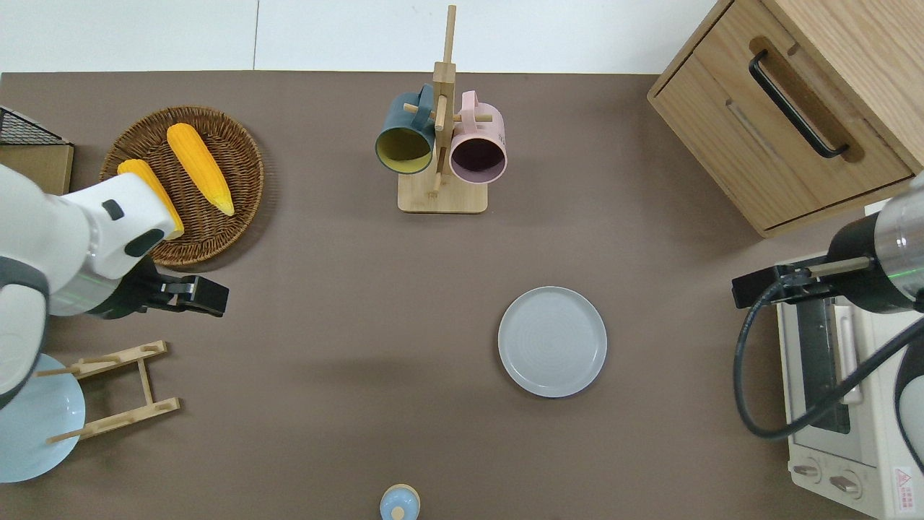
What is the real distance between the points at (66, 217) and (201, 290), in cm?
15.0
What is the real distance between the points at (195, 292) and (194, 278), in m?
0.013
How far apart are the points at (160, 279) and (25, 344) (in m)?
0.168
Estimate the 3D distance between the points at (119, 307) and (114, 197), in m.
0.102
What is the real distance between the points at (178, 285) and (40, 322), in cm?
16.7
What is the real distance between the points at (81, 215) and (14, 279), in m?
0.087
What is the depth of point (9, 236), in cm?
31.6
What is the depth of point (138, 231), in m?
0.406
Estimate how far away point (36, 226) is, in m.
0.333
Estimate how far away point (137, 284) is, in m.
0.450
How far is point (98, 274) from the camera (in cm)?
39.3
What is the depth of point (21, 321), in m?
0.313
